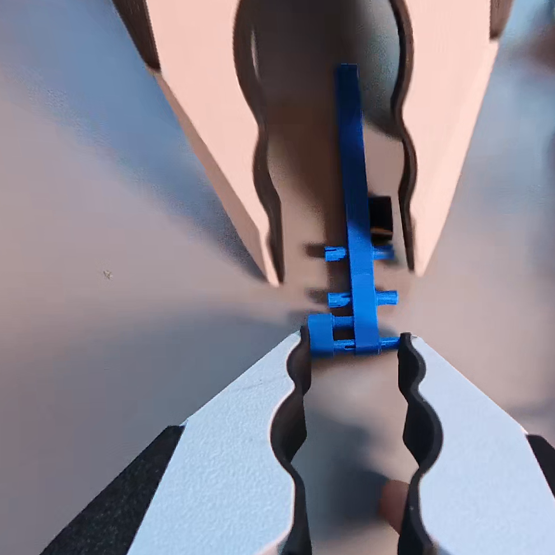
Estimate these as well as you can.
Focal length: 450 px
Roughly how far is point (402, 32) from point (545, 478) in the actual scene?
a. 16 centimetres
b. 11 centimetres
b
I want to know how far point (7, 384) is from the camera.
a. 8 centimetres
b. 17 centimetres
b
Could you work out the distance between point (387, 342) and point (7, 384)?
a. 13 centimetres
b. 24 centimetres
a
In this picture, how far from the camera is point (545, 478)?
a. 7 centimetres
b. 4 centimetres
a
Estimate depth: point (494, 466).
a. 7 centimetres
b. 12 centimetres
a
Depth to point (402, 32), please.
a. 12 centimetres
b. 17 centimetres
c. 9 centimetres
a
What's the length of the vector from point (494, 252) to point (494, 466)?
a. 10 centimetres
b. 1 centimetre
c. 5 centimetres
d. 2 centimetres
a
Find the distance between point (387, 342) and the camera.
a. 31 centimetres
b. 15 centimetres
b
